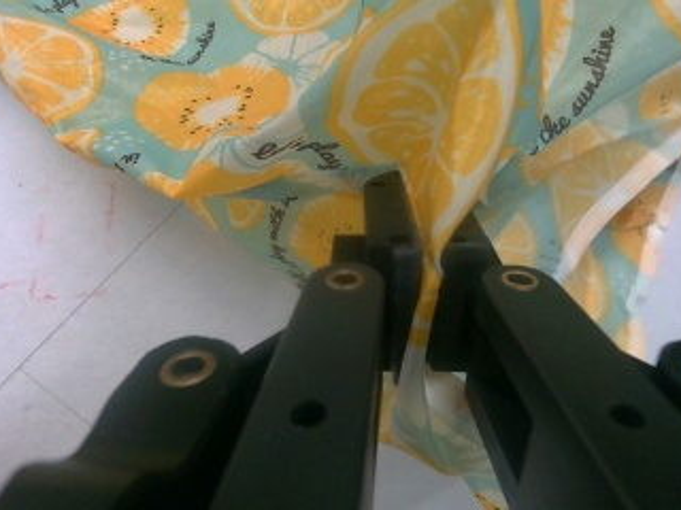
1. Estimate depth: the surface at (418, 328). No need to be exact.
I'd estimate 0.09m.
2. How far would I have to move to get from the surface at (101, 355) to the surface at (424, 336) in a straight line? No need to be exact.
Around 0.12m, point to point.
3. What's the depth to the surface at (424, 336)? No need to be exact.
0.09m or so.
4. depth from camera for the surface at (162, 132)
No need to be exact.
The camera is 0.15m from the surface at (162, 132).
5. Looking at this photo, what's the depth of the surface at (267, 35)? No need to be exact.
The surface at (267, 35) sits about 0.17m away.
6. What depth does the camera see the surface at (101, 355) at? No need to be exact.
0.16m, roughly.
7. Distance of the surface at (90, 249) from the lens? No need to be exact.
The camera is 0.17m from the surface at (90, 249).
